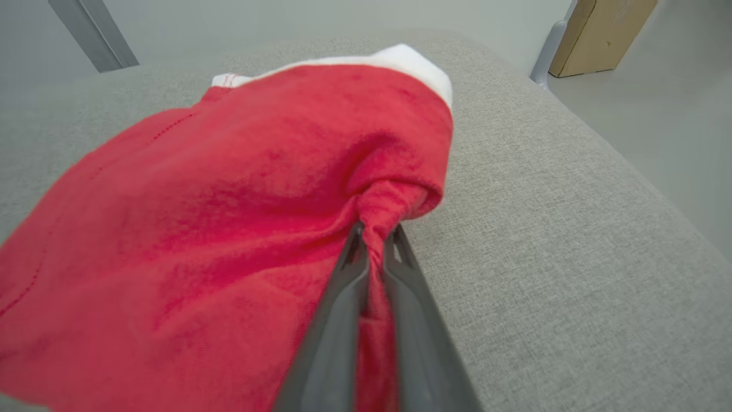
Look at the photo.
### Find the distance between the brown cardboard box @ (x=600, y=35) and the camera.
That's 85.1 cm.

### Find the distance between the spot at pixel (x=469, y=270) and the camera.
That's 14.5 cm.

### Find the distance between the spot at pixel (x=176, y=88) and the camera.
That's 23.8 cm.

### Find the distance between the spot at pixel (x=587, y=79) and the camera.
That's 100.2 cm.

### Find the distance between the spot at pixel (x=532, y=308) and the camera.
That's 13.6 cm.

